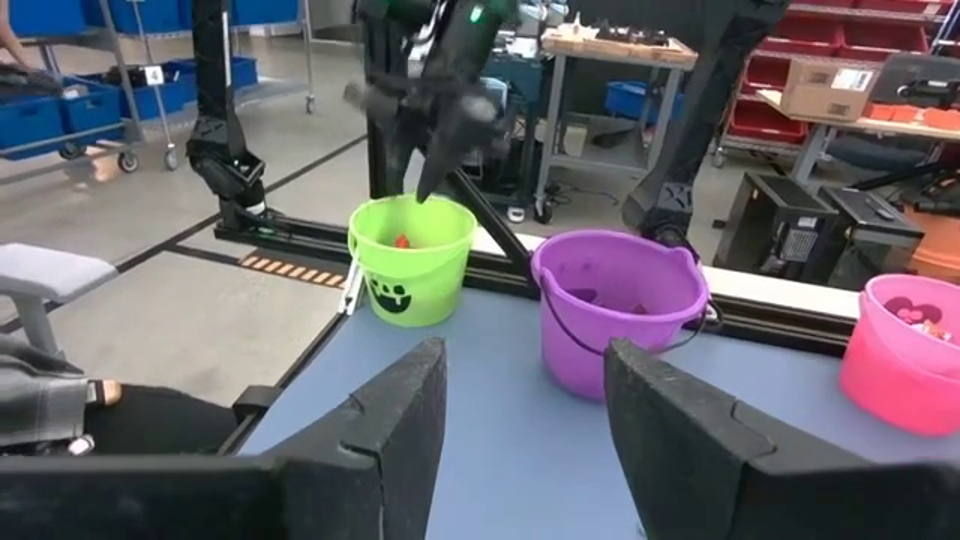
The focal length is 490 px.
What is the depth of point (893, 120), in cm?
237.8
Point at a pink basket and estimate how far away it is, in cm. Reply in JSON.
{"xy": [902, 365], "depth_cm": 46.5}
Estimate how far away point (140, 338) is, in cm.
175.5
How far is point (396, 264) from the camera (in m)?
0.519
